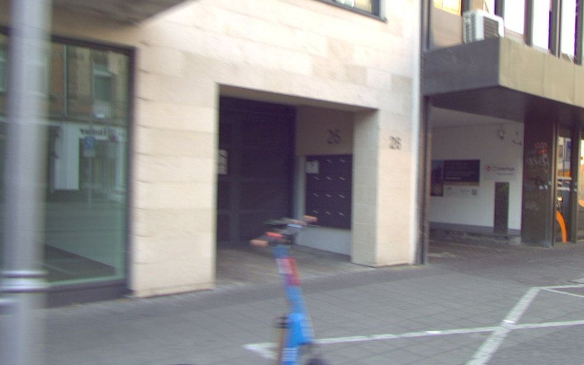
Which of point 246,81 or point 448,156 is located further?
point 448,156

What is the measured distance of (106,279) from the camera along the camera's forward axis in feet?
21.0

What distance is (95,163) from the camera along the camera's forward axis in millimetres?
8359

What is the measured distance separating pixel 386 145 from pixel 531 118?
20.1 ft

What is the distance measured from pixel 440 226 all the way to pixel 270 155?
587 centimetres

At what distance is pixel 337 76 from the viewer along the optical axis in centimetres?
857

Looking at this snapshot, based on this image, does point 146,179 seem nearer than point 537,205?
Yes

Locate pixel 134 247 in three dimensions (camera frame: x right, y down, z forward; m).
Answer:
(-1.87, 0.75, 6.57)

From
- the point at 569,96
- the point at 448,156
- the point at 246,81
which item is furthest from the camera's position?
the point at 448,156

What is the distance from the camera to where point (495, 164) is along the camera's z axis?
47.5 ft

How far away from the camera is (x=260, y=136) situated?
12.6 meters

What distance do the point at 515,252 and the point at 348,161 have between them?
14.0ft

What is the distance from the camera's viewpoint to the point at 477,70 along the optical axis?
909cm

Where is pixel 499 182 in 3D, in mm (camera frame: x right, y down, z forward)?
(5370, -1, 14357)

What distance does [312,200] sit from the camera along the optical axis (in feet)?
37.2

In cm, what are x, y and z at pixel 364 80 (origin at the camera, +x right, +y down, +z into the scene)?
(115, -157, 894)

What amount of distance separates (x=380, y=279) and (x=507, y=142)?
7.90 metres

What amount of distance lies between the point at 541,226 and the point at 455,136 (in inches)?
132

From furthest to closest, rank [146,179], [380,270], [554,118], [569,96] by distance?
[554,118] → [569,96] → [380,270] → [146,179]

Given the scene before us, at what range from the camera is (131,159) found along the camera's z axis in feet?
21.6

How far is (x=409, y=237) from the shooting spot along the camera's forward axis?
32.1ft

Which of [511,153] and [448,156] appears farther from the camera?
[448,156]

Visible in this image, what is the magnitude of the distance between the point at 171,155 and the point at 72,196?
10.6 ft
